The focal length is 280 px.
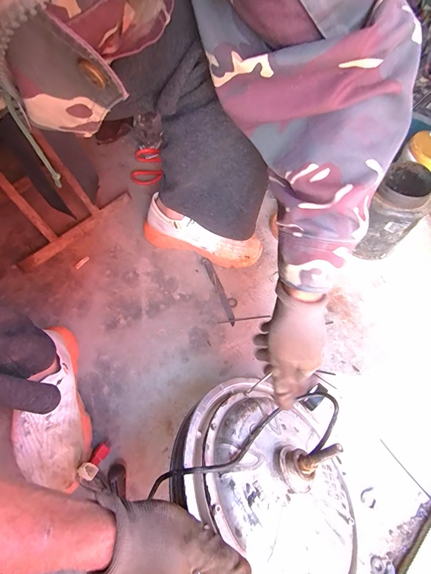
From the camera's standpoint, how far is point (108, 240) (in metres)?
0.676

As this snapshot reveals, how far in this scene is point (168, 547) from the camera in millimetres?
236

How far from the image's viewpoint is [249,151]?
1.250 ft

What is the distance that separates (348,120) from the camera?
9.70 inches

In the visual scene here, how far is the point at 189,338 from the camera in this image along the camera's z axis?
554 millimetres

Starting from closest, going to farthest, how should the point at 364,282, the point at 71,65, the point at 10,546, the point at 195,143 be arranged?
the point at 71,65
the point at 10,546
the point at 195,143
the point at 364,282

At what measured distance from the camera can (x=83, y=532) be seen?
22.1 cm

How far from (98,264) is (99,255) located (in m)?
0.025

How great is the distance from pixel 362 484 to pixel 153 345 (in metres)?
0.416

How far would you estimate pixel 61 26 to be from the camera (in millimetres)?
115

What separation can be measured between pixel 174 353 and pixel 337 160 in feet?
1.381

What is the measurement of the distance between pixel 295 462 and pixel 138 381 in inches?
12.18

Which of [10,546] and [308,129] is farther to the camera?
[308,129]

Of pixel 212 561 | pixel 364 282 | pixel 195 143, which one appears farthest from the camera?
pixel 364 282

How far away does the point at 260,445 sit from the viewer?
34.3 cm

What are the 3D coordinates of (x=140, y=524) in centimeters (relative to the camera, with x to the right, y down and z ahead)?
(-6.6, 20.8, 24.2)

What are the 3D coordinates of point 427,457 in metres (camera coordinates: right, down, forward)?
(0.341, 0.276, 0.448)

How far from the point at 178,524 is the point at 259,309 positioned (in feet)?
1.294

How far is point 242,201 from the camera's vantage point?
1.476ft

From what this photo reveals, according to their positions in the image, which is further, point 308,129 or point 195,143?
point 195,143

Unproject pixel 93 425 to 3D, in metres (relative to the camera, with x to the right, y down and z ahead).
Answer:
(-0.213, 0.242, 0.485)

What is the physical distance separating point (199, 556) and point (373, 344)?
1.495 ft

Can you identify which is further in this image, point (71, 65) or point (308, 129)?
point (308, 129)
